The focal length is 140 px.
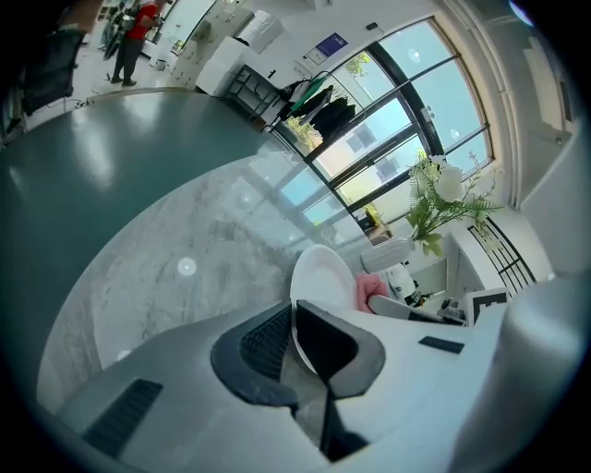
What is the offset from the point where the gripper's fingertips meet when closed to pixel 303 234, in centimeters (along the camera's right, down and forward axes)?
(0.7, -5.1, 7.7)

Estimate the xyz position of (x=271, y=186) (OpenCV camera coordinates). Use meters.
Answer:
(-0.029, -0.063, 0.185)

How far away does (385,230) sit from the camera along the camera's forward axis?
2722 millimetres

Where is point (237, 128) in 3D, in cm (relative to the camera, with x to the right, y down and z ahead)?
(-75.0, -142.6, 159.5)

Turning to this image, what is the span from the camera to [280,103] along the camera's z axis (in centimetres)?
186.6

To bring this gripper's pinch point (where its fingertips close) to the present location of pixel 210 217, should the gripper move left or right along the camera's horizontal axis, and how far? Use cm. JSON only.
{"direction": "left", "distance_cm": 7.3}

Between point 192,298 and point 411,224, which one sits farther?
point 411,224

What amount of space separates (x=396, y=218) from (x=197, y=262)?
12.883ft

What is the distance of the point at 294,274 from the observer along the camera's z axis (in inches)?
5.19

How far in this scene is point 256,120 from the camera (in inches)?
82.27

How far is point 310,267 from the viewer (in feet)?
0.520

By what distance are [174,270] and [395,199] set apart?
3.657 m

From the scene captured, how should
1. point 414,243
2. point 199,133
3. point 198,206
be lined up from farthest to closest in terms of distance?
point 199,133 > point 414,243 > point 198,206

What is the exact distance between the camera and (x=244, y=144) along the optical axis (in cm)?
152.7

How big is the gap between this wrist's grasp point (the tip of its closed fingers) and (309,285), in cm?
3.4

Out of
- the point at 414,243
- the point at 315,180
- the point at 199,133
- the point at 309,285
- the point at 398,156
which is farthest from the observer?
the point at 398,156

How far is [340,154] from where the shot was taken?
2507 mm

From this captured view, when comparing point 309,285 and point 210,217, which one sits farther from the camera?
point 309,285

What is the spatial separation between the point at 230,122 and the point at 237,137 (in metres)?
0.350

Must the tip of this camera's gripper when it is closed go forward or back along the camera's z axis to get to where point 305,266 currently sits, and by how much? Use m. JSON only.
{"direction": "forward", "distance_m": 0.039}

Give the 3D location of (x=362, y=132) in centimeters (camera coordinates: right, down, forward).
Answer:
(132.1, -187.8, 213.6)

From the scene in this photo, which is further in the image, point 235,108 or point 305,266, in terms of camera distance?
point 235,108

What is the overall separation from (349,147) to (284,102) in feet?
4.764

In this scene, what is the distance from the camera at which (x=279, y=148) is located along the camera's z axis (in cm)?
224.7

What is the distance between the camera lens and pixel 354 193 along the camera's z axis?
2932 mm

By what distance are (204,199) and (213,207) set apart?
0.011 meters

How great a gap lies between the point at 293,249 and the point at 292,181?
0.457 feet
